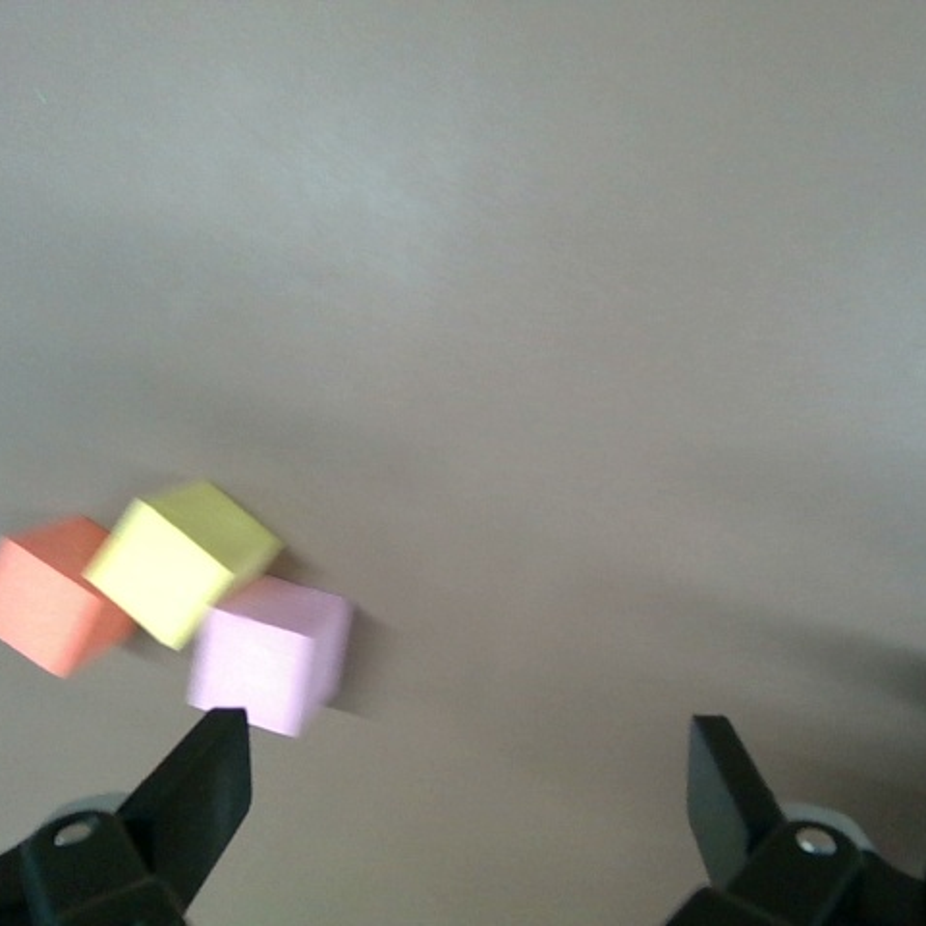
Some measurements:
Ignoring left-right and up-down, how far ahead of the fingers along the approach axis is the pink block at 272,654, in mm? Roughly 235 mm.
Is the pink block at 272,654 on the left or right of the gripper as seen in the photo? Hmm, left.
